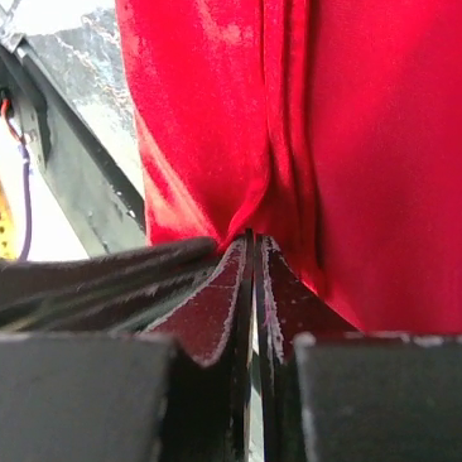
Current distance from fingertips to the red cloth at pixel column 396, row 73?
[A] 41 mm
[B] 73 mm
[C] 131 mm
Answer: [B] 73 mm
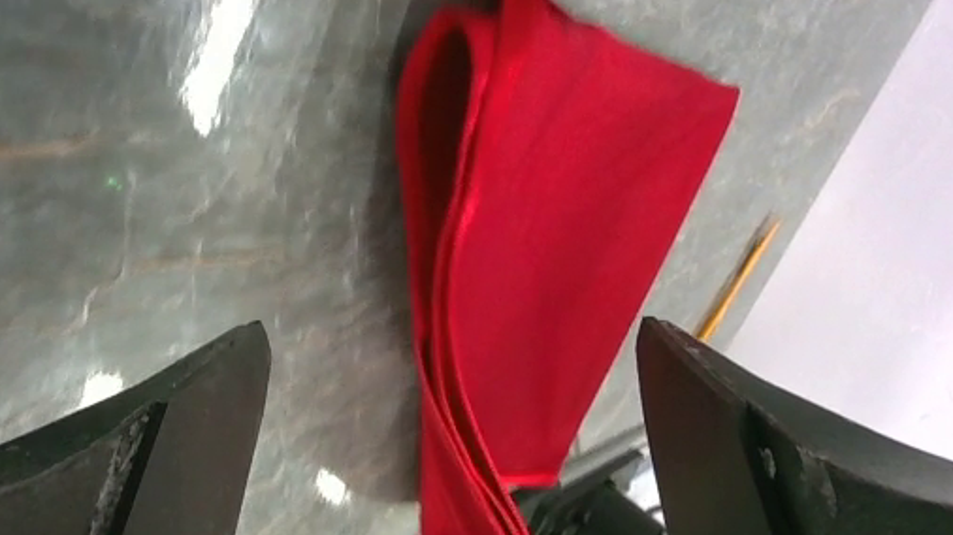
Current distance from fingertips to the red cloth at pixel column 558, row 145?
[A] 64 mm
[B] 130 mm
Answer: [B] 130 mm
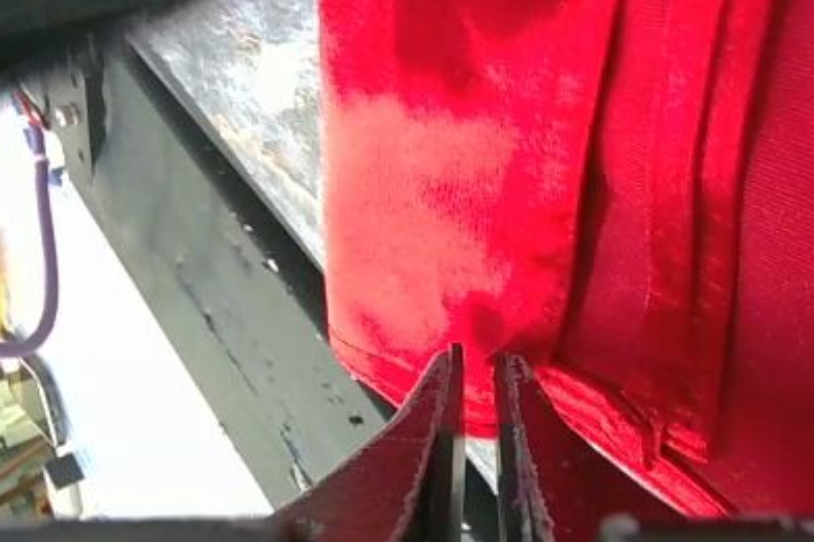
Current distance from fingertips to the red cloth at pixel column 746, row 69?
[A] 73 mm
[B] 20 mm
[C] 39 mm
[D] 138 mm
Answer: [A] 73 mm
